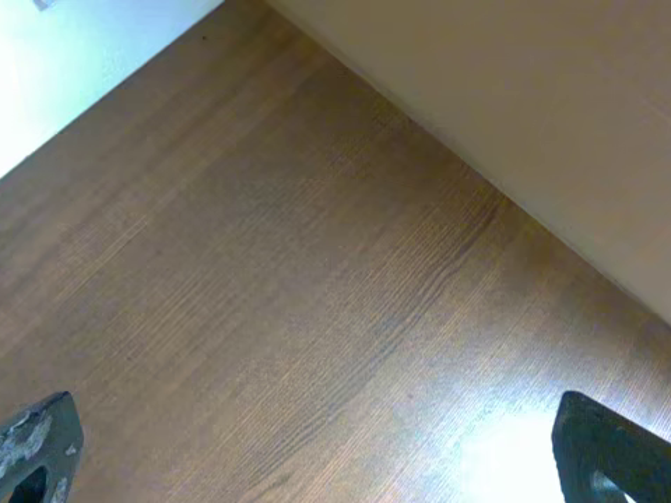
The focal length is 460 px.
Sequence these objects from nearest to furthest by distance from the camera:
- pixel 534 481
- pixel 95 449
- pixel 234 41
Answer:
pixel 95 449 < pixel 534 481 < pixel 234 41

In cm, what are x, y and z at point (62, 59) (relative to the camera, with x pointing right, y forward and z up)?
(-26.2, 42.2, 18.4)

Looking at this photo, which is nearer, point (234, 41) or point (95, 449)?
point (95, 449)

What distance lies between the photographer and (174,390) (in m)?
0.424

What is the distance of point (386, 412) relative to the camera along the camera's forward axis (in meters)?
0.439

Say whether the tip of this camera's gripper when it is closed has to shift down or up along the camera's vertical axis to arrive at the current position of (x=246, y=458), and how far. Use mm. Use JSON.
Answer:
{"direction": "down", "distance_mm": 157}

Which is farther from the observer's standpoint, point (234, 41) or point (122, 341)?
point (234, 41)

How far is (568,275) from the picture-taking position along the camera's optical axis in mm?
498

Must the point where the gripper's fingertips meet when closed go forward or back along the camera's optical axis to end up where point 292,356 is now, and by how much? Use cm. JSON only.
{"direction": "forward", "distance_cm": 34.9}

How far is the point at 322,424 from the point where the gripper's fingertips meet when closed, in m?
0.359

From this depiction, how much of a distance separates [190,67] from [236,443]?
1.360 feet

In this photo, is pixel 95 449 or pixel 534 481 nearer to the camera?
pixel 95 449

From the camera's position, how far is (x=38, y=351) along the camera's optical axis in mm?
420

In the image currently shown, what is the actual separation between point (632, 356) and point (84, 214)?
0.590 meters

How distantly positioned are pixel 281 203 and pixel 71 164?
22.9 cm

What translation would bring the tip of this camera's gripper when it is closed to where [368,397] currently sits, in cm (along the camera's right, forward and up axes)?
(3.5, 34.6, -10.7)

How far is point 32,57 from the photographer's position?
39.7cm

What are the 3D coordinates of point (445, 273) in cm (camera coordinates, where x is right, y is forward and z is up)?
(11.6, 48.4, -2.3)

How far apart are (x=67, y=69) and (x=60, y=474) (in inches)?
18.42

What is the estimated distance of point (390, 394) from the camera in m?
0.444

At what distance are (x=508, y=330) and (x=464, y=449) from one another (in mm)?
126

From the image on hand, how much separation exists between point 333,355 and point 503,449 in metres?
0.187

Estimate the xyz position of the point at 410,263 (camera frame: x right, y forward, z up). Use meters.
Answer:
(0.079, 0.483, -0.013)

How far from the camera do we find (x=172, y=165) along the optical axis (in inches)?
19.14

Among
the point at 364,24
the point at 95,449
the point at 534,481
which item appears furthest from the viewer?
the point at 364,24

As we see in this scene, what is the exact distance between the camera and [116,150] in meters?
0.484

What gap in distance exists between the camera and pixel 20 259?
442mm
